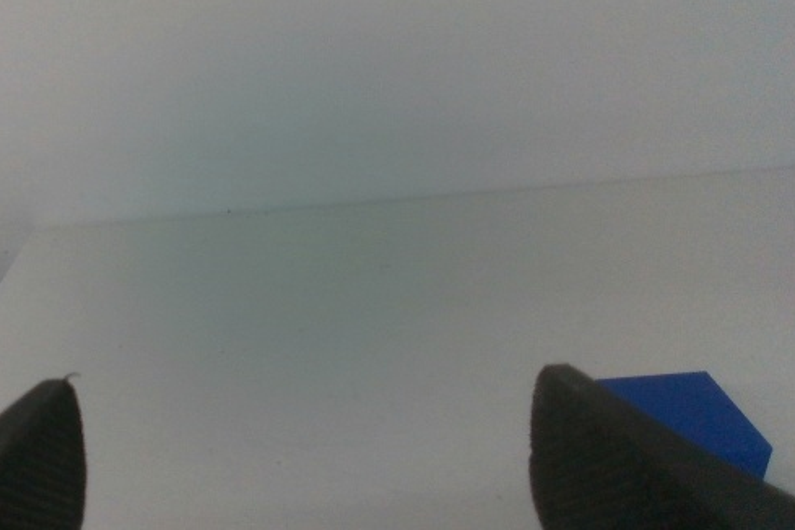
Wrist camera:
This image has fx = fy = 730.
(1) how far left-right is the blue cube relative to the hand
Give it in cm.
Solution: right by 16.4
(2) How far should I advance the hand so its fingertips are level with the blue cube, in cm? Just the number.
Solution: 16.3
